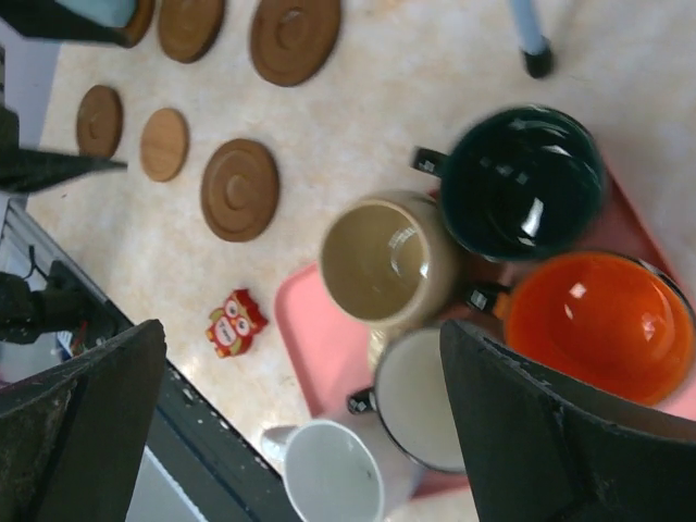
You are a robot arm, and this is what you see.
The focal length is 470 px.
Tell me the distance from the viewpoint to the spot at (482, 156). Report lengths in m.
0.309 m from the camera.
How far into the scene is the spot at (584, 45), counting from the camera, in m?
Approximately 0.331 m.
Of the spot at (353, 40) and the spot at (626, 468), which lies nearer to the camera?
The spot at (626, 468) sits closer.
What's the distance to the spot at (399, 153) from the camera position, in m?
The camera is 0.404 m from the spot at (399, 153).
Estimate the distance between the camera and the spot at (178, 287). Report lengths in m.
About 0.559 m from the camera.
